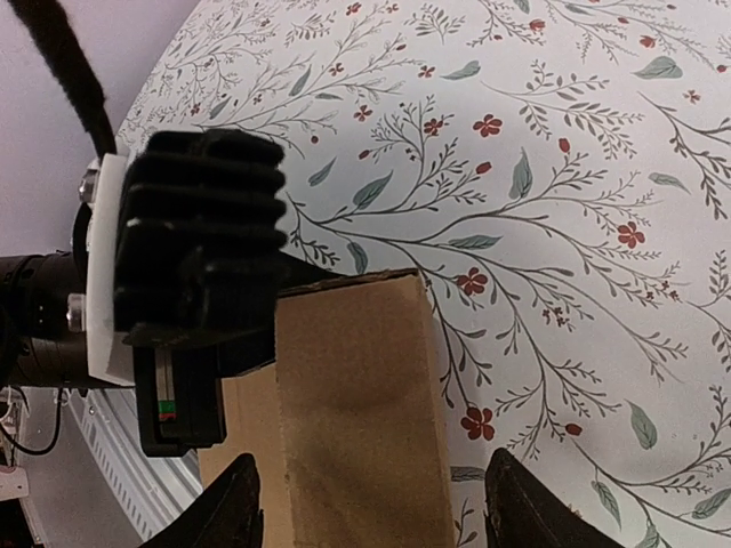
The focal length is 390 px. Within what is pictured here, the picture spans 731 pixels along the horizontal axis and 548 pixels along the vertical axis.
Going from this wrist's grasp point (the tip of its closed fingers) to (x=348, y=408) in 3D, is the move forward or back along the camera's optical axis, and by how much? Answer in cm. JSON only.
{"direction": "forward", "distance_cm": 2.1}

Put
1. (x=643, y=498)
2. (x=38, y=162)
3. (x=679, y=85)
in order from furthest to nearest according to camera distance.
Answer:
1. (x=38, y=162)
2. (x=679, y=85)
3. (x=643, y=498)

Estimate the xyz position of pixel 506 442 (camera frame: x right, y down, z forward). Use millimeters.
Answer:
(69, 84, 172)

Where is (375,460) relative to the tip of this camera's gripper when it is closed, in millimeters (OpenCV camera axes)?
(1, 4, 15)

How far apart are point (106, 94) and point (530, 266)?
26.24 inches

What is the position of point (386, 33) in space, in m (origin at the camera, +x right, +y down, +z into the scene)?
(0.016, -0.193, 0.275)

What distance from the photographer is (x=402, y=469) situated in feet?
0.34

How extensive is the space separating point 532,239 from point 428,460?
131 mm

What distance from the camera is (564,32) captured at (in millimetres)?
204

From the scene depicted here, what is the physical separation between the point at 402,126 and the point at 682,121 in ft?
0.58

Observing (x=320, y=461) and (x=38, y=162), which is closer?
(x=320, y=461)

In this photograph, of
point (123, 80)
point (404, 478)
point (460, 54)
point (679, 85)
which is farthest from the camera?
point (123, 80)

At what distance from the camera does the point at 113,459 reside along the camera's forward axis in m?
0.32

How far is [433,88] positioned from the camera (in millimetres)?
241

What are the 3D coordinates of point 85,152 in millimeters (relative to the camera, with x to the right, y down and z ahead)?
(-468, -198, 510)

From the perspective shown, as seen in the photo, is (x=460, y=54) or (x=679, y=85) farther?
(x=460, y=54)

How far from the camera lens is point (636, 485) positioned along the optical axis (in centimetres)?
13.5

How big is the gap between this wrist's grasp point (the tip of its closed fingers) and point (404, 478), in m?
0.02

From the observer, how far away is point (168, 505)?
26.8 centimetres

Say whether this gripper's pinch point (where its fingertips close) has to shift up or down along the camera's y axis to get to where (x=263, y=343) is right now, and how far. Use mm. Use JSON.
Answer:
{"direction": "up", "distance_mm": 29}

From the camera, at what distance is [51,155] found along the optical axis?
1.533 ft

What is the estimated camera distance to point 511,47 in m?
0.22

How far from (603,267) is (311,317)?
0.471ft

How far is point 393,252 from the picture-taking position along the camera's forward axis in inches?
8.92

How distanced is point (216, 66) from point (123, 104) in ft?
0.88

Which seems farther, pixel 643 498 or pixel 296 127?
pixel 296 127

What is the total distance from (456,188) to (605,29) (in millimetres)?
158
